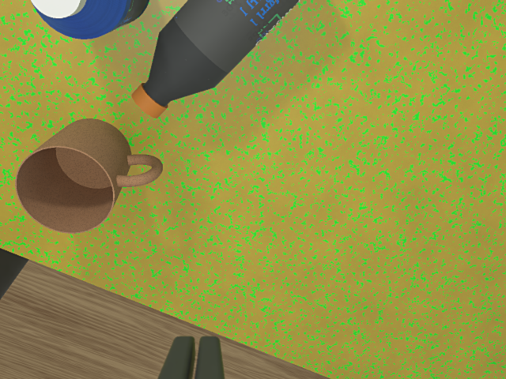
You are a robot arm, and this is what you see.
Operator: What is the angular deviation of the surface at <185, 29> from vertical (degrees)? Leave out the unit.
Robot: 55
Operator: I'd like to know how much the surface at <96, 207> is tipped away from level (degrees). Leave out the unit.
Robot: 88
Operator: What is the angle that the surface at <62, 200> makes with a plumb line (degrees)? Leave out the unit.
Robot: 2
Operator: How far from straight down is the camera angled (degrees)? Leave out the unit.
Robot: 25
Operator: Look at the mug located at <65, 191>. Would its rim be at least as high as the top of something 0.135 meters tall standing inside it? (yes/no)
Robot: no
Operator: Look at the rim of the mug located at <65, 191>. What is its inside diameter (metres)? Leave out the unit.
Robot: 0.077
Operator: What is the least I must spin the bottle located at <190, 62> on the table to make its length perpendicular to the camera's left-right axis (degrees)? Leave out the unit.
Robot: 50
